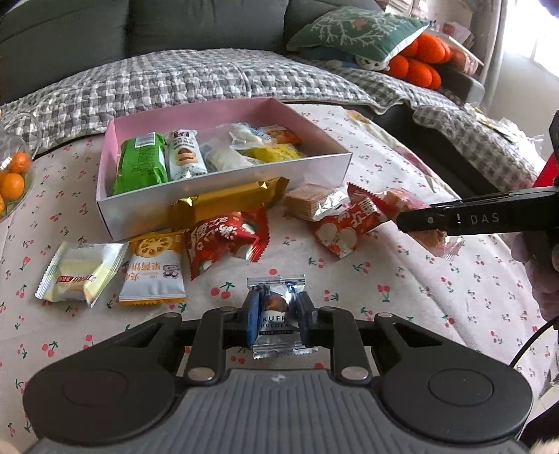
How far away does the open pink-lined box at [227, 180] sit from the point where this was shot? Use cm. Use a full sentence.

The open pink-lined box at [227, 180] is at a depth of 21.0 cm.

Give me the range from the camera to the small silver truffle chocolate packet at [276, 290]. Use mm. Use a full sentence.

Seen from the camera, the small silver truffle chocolate packet at [276, 290] lies at a depth of 144 mm.

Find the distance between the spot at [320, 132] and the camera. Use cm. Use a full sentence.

In this image, the depth of the spot at [320, 132] is roughly 29.7 cm.

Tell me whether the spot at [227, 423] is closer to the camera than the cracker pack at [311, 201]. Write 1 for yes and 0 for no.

1

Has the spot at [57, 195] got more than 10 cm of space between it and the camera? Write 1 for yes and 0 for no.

1

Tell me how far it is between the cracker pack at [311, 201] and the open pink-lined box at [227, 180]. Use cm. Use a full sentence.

The direct distance between the cracker pack at [311, 201] and the open pink-lined box at [227, 180] works out to 7.3 cm.

